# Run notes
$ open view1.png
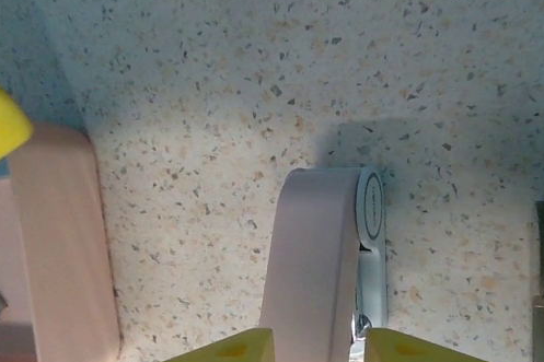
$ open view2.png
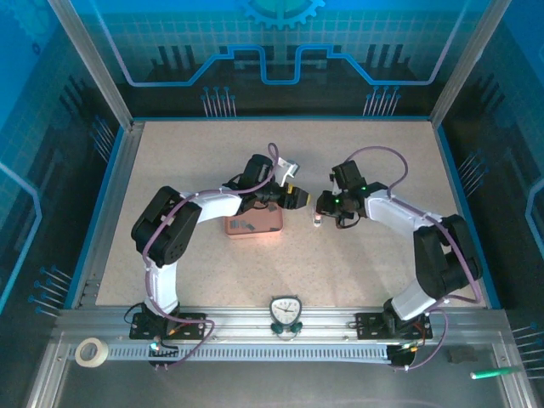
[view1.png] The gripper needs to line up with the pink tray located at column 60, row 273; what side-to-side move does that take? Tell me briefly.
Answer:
10.2cm left, approximately.
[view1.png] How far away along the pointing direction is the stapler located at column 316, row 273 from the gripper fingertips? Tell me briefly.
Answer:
2.9cm.
